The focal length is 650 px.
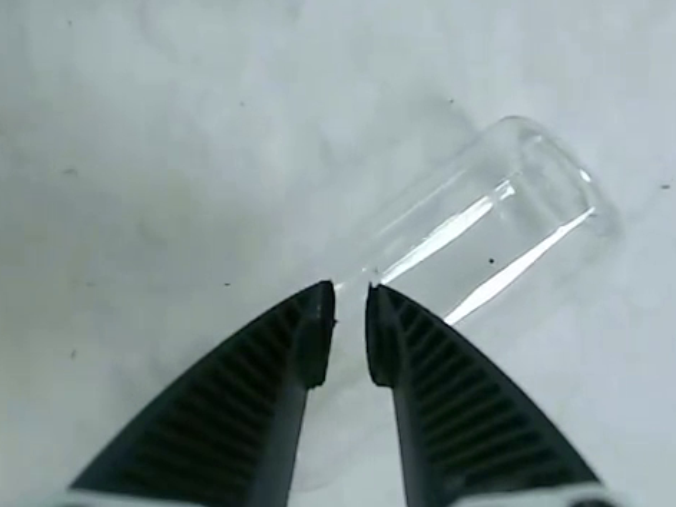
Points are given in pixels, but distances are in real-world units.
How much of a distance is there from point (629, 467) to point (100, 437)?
0.526 feet

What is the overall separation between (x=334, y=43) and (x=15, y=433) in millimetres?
143

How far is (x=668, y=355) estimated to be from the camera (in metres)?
0.20

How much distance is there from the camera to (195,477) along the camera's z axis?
0.09 meters

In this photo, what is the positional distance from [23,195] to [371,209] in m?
0.10

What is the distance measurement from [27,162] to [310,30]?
8.8 centimetres

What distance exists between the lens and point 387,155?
19.5cm

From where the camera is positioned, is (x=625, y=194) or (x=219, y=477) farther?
(x=625, y=194)

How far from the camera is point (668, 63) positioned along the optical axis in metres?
0.20

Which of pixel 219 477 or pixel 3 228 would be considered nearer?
pixel 219 477

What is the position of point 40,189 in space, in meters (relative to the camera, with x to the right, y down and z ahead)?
(-0.083, -0.018, 0.186)

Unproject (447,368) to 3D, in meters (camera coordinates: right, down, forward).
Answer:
(0.019, 0.019, 0.110)

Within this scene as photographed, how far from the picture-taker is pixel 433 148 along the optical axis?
0.20 m

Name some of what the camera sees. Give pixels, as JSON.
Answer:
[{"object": "bottle", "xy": [489, 216]}]

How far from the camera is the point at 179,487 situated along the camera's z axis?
0.09 meters

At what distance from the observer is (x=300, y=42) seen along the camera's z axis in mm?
192

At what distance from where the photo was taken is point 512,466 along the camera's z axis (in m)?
0.09
